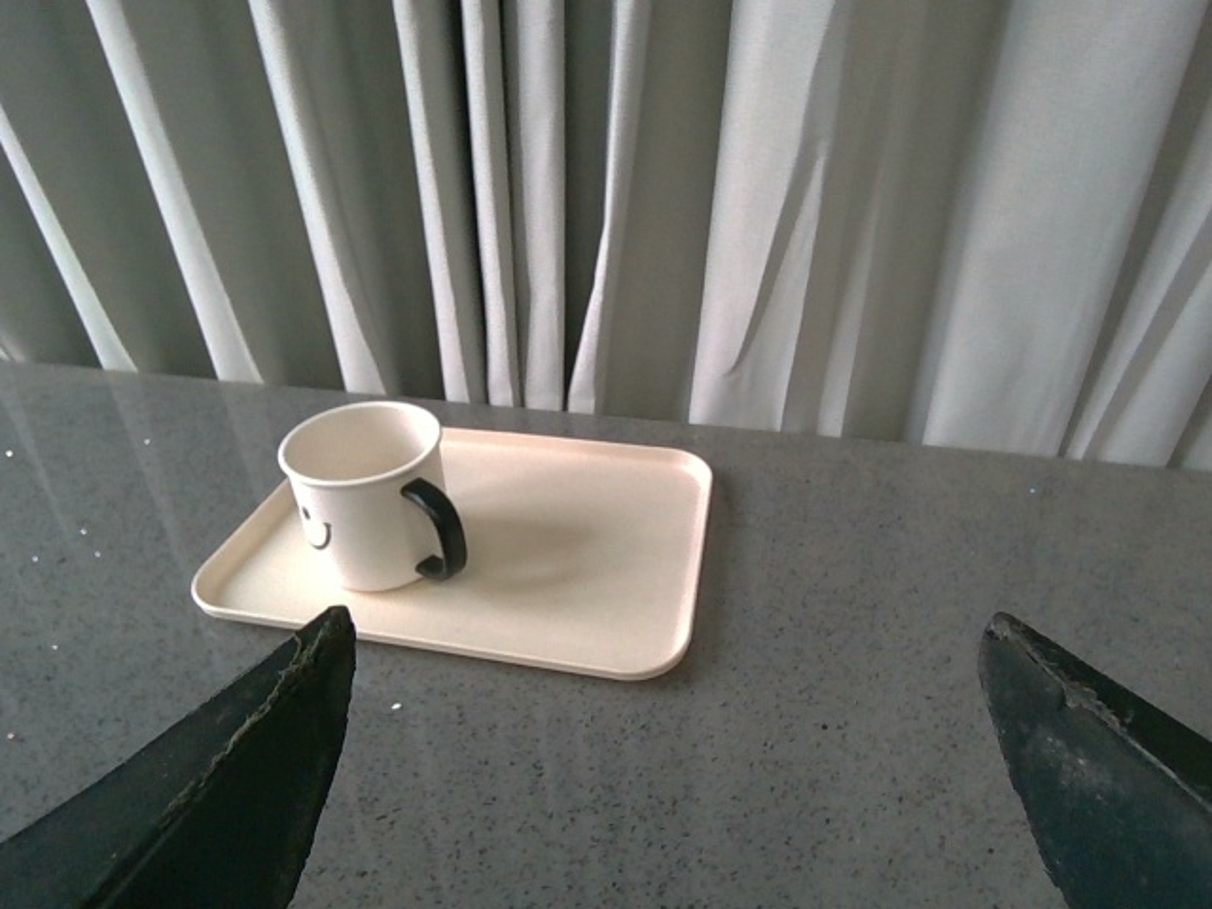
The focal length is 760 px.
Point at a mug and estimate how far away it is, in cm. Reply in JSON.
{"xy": [364, 493], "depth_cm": 41.5}
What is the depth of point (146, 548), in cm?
50.6
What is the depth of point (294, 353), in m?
0.72
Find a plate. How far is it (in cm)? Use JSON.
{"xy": [589, 550], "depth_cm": 49.7}
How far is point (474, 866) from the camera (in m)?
0.32
